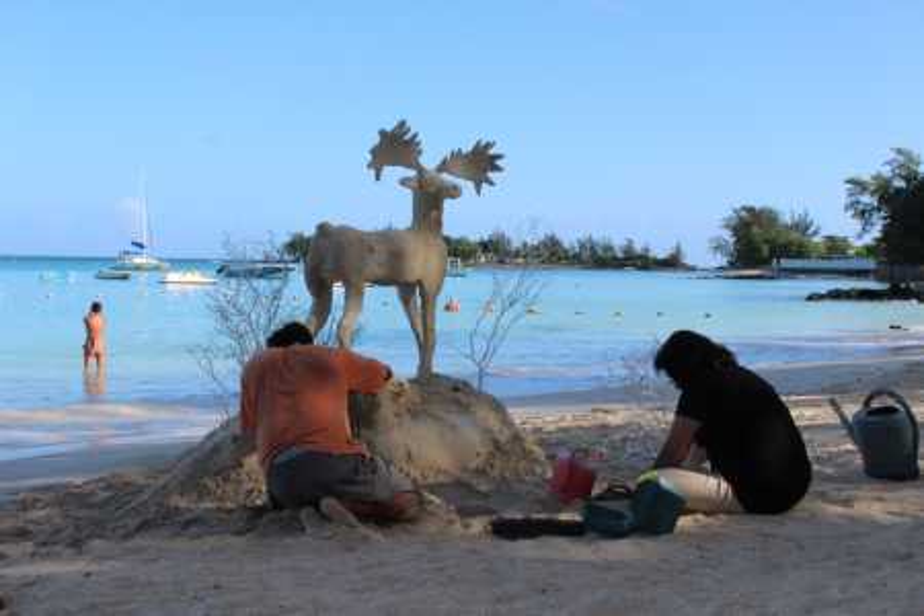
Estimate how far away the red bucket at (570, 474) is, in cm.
644.5
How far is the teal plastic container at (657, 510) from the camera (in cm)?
555.5
